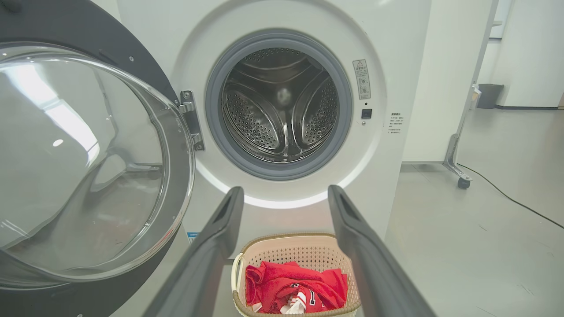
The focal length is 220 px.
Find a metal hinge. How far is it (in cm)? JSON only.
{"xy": [187, 107], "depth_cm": 45.5}
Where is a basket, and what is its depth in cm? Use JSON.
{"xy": [310, 249], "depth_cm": 57.6}
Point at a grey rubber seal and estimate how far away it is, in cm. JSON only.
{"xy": [269, 38], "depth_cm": 41.4}
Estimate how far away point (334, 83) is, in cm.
41.5
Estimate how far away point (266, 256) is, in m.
0.575
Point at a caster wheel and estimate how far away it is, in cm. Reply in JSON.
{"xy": [463, 183], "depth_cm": 99.1}
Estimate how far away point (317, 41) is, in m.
0.402
